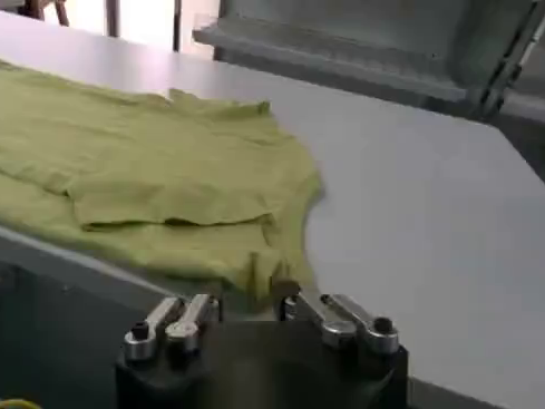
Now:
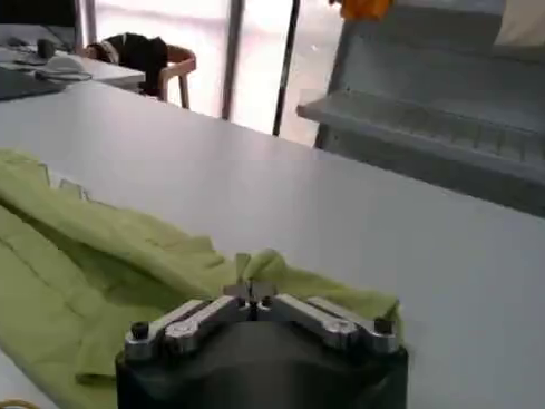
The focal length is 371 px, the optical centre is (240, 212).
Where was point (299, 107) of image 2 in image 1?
[194, 32]
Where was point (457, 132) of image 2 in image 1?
[335, 50]
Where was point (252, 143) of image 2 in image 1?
[162, 59]
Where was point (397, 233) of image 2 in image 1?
[299, 120]
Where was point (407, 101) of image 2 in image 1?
[291, 24]
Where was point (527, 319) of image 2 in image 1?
[390, 164]
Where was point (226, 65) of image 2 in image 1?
out of view
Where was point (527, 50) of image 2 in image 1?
out of view
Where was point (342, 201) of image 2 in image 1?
[253, 101]
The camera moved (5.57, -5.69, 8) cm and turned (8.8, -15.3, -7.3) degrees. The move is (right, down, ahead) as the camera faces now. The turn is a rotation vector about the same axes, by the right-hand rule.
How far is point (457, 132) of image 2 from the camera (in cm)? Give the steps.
Match in image 1: (335, 50)
Lens distortion: small
With the camera's turn undone = (335, 50) rotated by (-8.8, 15.3, 7.3) degrees = (461, 120)
Parallax in y = 120 - 132 = -12 px
Pixels from centre = 120 - 212 = -92 px
Depth = (focal length * move down - pixels from centre * move ahead) / parallax = (371 * (-5.69) - (-92) * 8) / (-12) = (-2110.99 - (-736)) / (-12) = -1374.99 / (-12) = 114.6 cm
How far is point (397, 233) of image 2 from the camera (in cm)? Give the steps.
Match in image 1: (299, 120)
Lens distortion: small
With the camera's turn undone = (299, 120) rotated by (-8.8, 15.3, 7.3) degrees = (413, 189)
Parallax in y = 189 - 233 = -44 px
Pixels from centre = 189 - 212 = -23 px
Depth = (focal length * move down - pixels from centre * move ahead) / parallax = (371 * (-5.69) - (-23) * 8) / (-44) = (-2110.99 - (-184)) / (-44) = -1926.99 / (-44) = 43.8 cm
